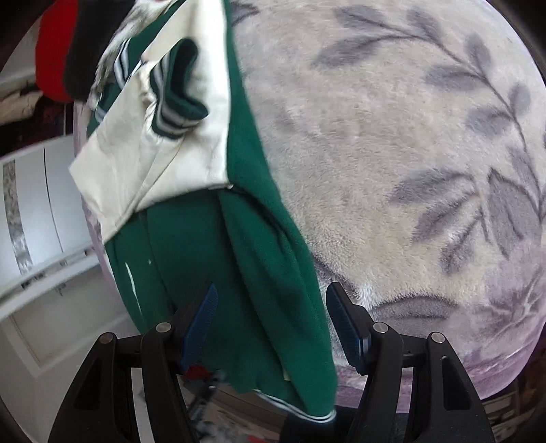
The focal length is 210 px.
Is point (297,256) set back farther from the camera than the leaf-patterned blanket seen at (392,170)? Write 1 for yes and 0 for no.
1

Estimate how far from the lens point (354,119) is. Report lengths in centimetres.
Its depth is about 12.7 cm.

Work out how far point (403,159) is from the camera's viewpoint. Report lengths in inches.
Estimated at 4.6 in.

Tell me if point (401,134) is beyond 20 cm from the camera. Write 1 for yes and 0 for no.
0

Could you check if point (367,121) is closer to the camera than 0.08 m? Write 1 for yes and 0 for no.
0

